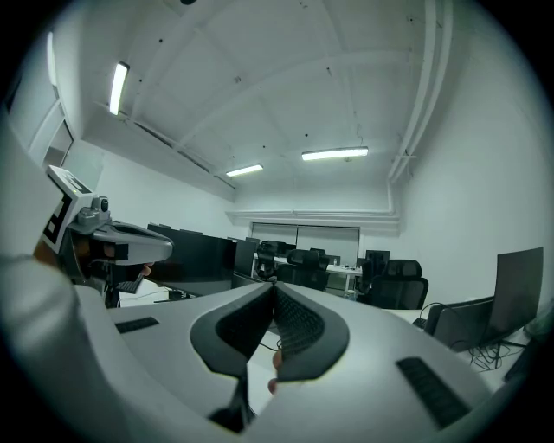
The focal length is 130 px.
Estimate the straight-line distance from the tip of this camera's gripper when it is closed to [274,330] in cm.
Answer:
68.5

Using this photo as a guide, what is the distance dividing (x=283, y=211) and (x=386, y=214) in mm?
2545

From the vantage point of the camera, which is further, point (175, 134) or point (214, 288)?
point (175, 134)

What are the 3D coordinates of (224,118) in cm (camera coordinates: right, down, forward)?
(-109.7, -209.2, 218.9)

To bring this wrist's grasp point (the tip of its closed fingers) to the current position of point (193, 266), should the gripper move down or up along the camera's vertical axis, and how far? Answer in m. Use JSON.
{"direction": "down", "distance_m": 0.214}

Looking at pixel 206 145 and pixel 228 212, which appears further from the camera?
pixel 228 212

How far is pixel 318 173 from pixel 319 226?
60.02 inches

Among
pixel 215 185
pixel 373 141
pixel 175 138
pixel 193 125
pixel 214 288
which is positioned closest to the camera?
pixel 214 288

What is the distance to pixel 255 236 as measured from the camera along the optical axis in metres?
4.703

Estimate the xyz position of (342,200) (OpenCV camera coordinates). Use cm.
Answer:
(161.8, -46.9, 304.7)

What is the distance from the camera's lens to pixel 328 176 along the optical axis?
3338 mm

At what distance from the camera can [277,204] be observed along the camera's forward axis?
3961mm

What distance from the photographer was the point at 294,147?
2.834 m

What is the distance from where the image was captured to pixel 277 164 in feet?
11.433

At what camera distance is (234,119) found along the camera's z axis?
2.237m

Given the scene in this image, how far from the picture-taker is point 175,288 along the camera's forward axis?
1.999 ft

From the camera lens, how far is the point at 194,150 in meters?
3.227

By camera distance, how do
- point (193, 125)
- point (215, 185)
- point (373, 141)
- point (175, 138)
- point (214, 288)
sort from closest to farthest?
point (214, 288)
point (373, 141)
point (193, 125)
point (175, 138)
point (215, 185)

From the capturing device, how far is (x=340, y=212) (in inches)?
113.14

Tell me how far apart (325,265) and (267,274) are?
1.501 meters

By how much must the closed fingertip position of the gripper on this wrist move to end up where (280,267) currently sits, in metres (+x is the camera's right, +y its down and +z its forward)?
(0.043, 0.484, 1.274)

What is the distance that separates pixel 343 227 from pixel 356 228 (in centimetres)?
35.4

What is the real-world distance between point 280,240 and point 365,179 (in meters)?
3.017

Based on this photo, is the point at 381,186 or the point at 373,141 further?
the point at 381,186

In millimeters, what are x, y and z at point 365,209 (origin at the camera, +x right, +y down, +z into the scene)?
(1936, -203, 2546)

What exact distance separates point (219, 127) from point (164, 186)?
2115 mm

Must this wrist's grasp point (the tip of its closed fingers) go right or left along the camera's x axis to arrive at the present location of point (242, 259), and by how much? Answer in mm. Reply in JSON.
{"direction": "left", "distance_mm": 225}
